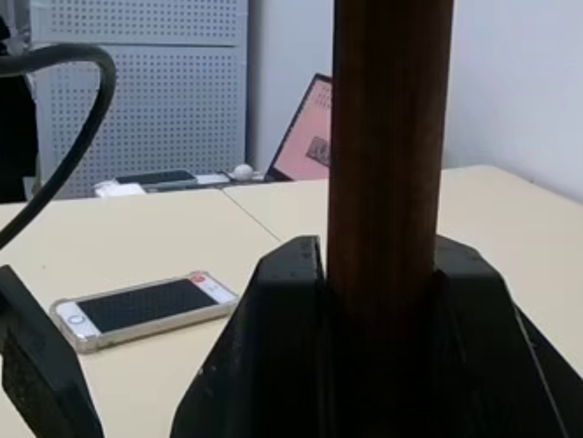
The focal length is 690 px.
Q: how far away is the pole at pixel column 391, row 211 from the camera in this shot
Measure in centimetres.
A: Estimated at 7.5 cm.
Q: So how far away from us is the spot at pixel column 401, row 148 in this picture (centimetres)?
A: It's roughly 7.3 cm from the lens.
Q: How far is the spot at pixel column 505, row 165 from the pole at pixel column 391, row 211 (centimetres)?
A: The distance is about 89.5 cm.
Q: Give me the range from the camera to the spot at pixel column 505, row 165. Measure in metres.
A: Depth: 0.923 m.
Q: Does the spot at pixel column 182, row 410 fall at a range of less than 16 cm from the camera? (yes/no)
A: Yes
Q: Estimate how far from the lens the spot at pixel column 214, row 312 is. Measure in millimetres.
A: 483 mm from the camera.
